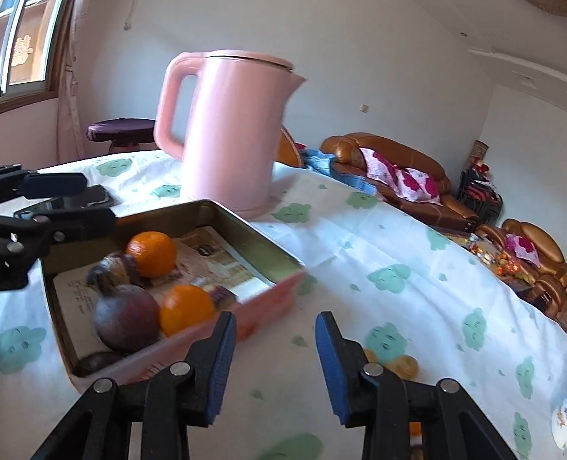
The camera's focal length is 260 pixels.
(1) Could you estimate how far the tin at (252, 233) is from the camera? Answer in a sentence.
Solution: I'd say 10.2 inches.
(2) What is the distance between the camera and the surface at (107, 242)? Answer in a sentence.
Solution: Its depth is about 8.4 inches.
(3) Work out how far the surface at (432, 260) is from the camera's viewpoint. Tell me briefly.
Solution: Approximately 13.0 inches.
